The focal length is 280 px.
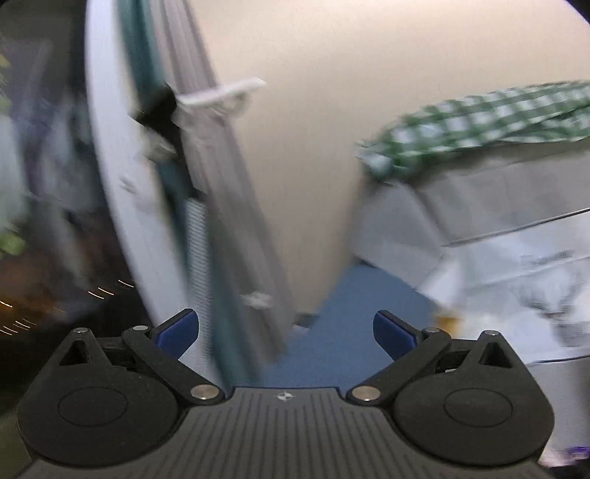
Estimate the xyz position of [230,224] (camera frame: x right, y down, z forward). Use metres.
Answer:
(-0.135, -0.056, 0.644)

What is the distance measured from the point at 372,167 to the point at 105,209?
0.90 m

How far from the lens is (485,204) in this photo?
414mm

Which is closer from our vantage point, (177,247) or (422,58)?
(422,58)

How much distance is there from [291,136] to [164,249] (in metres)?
0.53

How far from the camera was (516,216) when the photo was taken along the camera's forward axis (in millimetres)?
384

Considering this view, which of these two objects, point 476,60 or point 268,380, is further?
point 476,60

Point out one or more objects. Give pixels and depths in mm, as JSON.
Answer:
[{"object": "curtain", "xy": [206, 177], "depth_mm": 578}, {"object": "green checked cloth", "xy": [479, 121], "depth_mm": 393}]

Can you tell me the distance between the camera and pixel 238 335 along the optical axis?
0.70 m

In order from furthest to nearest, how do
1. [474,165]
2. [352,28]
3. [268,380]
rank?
[352,28]
[474,165]
[268,380]

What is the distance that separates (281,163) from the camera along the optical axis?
0.82m

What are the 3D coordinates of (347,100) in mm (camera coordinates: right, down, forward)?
(167, -408, 666)

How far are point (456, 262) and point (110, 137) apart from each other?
1.07 metres

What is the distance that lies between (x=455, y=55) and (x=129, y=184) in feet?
3.41

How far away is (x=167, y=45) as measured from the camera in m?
0.73

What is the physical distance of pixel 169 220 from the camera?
0.75 m

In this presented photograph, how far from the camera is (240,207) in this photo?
0.79m

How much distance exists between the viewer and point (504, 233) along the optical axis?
398mm
